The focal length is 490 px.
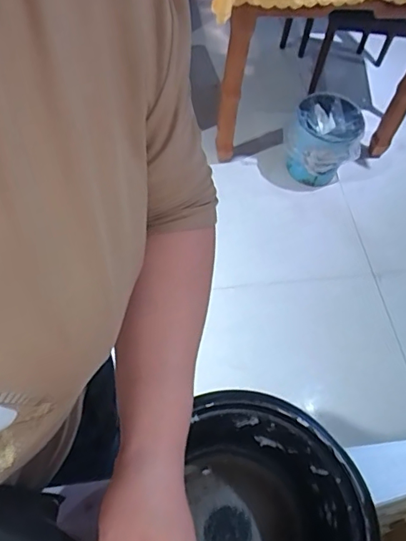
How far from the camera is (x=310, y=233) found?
174.6 cm

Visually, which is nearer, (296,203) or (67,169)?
(67,169)

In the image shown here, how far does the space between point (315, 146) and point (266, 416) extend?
125.8cm

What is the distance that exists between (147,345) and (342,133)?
1450 millimetres

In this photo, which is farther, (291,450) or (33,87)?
(291,450)

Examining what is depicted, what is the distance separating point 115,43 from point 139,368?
0.685ft

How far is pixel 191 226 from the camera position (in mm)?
378

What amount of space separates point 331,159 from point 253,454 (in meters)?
1.25

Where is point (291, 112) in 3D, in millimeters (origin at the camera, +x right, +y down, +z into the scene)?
(368, -660, 2077)

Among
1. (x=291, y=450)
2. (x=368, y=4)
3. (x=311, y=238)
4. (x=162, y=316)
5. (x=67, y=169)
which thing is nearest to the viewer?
(x=67, y=169)

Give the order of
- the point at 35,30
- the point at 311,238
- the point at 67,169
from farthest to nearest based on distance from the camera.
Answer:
the point at 311,238
the point at 67,169
the point at 35,30

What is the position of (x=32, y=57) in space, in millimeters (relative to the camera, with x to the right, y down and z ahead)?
(-68, -85, 197)

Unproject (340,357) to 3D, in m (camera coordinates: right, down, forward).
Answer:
(0.445, 0.283, 1.596)

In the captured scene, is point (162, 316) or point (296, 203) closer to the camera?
point (162, 316)

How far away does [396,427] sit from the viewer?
1441 millimetres

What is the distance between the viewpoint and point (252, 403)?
48.9cm

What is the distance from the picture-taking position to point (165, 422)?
33.3 cm

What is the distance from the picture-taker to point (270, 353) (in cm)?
165.8

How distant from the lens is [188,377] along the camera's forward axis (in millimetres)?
358

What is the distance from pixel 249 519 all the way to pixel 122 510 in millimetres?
280

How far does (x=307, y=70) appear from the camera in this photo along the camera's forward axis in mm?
2040

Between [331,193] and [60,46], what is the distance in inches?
64.23

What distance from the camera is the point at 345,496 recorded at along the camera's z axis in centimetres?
46.1
